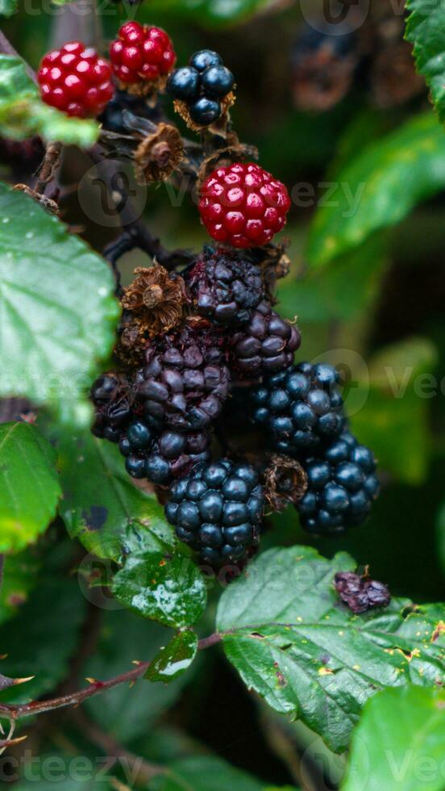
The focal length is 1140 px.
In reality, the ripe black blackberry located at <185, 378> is 0.015 meters wide.
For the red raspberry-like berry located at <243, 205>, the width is 0.015 meters.
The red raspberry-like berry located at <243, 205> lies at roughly 0.198 meters from the camera.
